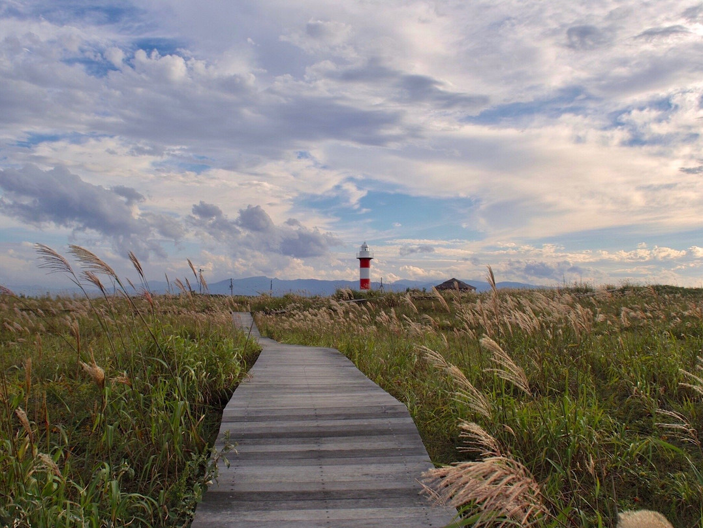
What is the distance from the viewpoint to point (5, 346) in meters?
9.19

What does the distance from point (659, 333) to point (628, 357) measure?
282 centimetres

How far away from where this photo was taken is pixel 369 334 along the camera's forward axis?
36.2 ft

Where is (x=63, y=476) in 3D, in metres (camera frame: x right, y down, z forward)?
(-2.06, 1.52, 3.45)

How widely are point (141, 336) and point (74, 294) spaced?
15.7 m

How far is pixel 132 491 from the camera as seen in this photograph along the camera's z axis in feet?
13.1

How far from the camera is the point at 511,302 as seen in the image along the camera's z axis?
7.00 m

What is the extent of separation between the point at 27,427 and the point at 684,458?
550cm

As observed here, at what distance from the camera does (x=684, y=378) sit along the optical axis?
605 cm

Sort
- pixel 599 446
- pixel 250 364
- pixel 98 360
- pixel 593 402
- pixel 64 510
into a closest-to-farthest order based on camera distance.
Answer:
pixel 64 510
pixel 599 446
pixel 593 402
pixel 98 360
pixel 250 364

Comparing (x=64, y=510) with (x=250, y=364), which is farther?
(x=250, y=364)

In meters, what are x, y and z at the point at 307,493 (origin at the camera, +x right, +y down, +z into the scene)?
(-0.34, 1.78, 3.74)

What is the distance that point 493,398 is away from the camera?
476 centimetres

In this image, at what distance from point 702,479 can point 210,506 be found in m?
3.53

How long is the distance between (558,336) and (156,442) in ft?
18.0

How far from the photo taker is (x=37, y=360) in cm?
688

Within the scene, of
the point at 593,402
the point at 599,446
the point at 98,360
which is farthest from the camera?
the point at 98,360

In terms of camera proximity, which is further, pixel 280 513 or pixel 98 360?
pixel 98 360

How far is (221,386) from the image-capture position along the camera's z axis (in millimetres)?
5881

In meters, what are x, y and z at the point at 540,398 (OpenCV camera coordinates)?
(2.04, 1.46, 5.18)

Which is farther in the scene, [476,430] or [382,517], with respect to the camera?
[382,517]

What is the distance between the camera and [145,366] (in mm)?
5478

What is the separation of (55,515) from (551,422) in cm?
384
